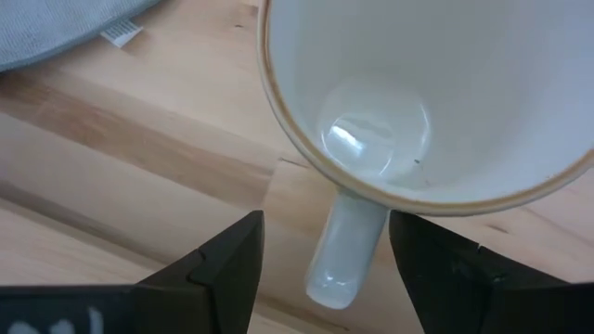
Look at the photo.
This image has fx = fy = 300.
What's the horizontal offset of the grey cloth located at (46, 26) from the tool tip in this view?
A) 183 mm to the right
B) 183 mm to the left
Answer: B)
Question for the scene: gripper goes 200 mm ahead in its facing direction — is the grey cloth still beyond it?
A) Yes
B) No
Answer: B)
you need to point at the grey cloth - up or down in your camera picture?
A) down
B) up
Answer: B)
